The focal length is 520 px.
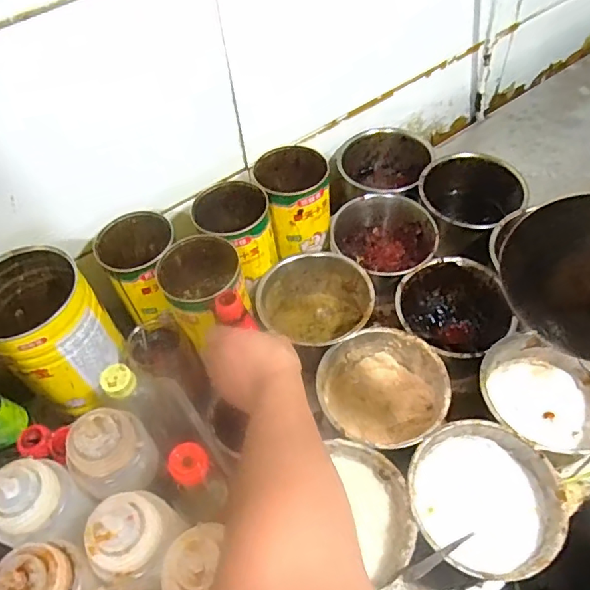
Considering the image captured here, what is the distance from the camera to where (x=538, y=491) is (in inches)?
22.71

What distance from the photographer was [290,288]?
79.4cm

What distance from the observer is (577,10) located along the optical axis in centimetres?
109.1

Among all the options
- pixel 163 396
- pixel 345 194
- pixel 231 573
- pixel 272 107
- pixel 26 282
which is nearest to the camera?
pixel 231 573

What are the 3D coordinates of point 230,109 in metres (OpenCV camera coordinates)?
(-0.089, -0.255, 0.722)

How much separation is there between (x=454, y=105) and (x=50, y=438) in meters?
0.919

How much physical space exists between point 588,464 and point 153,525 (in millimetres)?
519

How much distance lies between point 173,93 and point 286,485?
0.533 meters

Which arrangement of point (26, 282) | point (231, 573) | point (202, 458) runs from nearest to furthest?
point (231, 573) < point (202, 458) < point (26, 282)

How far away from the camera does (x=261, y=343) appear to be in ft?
1.728

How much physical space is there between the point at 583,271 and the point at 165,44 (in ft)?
1.699

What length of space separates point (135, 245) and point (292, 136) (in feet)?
0.999

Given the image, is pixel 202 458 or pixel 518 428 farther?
pixel 518 428

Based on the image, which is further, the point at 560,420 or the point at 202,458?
the point at 560,420

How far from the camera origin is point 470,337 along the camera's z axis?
0.761 metres

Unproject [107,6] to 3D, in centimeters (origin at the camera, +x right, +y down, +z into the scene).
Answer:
(-19.9, -30.6, 55.6)

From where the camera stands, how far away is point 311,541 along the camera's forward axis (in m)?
0.295

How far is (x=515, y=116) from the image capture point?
1.031 m

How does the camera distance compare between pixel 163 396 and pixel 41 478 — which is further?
pixel 163 396

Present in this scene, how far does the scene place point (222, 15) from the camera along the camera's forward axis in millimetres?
625

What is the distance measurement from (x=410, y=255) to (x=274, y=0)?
0.410 m

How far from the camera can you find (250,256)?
69.9cm

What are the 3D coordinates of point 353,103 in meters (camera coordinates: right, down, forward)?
(0.095, -0.311, 0.853)
